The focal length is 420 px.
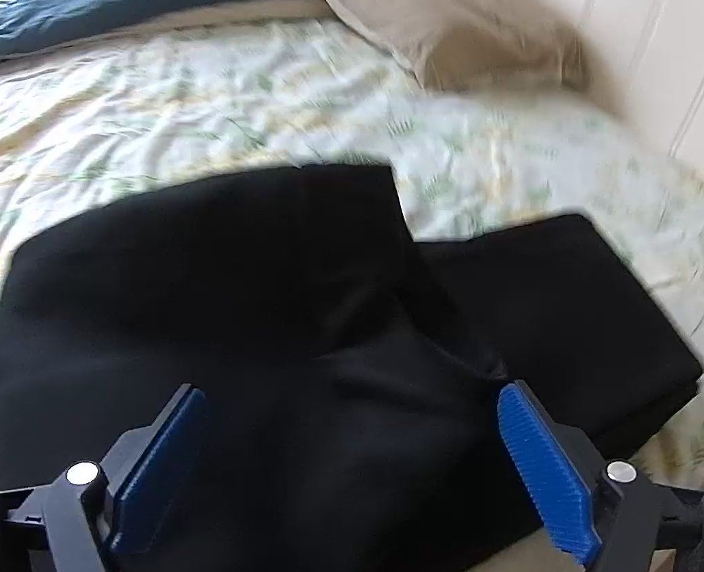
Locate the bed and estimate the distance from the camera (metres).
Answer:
[149, 126], 0.365 metres

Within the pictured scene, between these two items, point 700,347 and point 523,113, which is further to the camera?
point 523,113

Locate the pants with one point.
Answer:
[231,325]

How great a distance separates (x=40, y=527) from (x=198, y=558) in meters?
0.08

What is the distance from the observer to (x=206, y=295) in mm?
172

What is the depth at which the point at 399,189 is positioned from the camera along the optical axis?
34.2cm

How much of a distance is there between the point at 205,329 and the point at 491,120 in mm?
433

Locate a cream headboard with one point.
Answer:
(696, 37)

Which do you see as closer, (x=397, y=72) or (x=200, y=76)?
(x=200, y=76)

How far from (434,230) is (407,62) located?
33.4 cm

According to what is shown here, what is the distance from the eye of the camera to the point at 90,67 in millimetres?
456

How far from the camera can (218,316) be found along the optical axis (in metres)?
0.17

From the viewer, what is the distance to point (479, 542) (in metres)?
0.15

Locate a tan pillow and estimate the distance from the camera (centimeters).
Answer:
[443, 17], 49.1 centimeters

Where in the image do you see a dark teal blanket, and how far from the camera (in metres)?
(81, 3), 0.493 metres

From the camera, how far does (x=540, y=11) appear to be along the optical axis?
554 millimetres

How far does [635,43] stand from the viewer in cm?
50.4

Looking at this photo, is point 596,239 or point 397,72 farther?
point 397,72

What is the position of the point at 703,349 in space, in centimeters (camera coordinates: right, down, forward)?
(29.6, 5.6, 26.2)

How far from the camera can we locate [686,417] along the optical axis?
0.22m

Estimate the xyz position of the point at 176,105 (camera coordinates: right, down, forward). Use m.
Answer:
(-0.193, -0.196, 0.404)

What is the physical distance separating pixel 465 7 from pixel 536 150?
0.29 m
